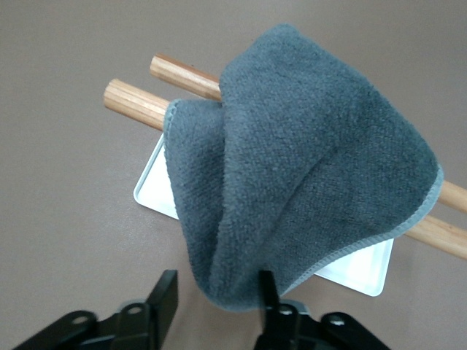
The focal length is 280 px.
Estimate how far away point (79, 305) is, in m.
0.22
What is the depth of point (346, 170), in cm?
12.3
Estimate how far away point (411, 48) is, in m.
0.33
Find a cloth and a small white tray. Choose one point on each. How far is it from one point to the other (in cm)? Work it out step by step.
Cloth: pixel (295, 173), depth ~ 11.6 cm
Small white tray: pixel (360, 271), depth ~ 25.2 cm
Offset in the image plane ~ 12.3 cm
Depth offset = 25.2 - 11.6 = 13.6 cm
Total distance = sqrt(offset in the image plane**2 + depth offset**2) = sqrt(12.3**2 + 13.6**2) = 18.3 cm
